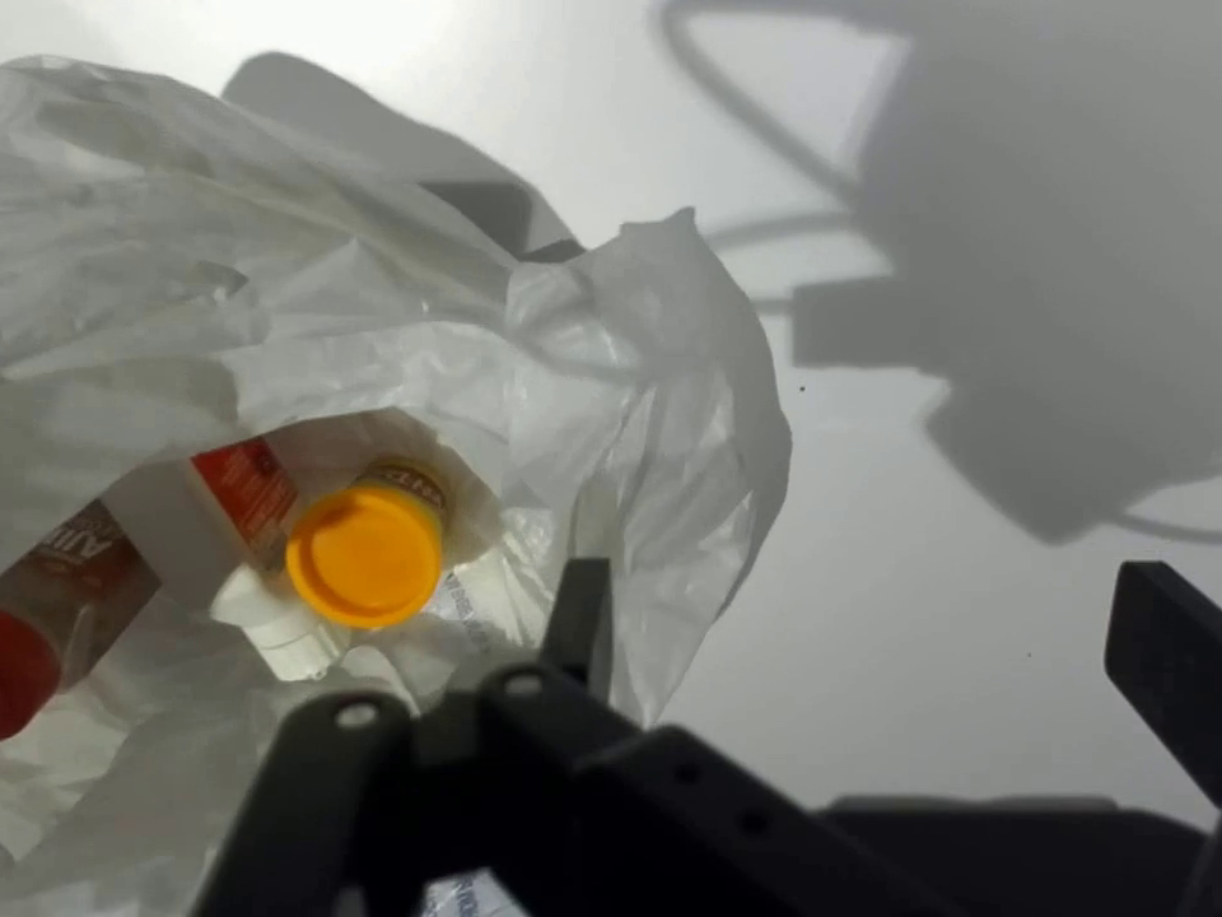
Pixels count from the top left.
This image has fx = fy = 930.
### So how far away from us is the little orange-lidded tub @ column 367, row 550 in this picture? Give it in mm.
Somewhere near 317 millimetres.

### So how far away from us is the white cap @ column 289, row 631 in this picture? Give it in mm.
Somewhere near 336 millimetres.

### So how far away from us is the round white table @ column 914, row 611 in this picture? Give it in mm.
Somewhere near 420 millimetres.

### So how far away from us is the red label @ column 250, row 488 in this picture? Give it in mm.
Somewhere near 324 millimetres.

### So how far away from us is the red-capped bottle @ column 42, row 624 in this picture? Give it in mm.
Somewhere near 282 millimetres.

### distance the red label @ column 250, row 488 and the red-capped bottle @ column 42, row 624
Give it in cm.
7.2 centimetres or so.

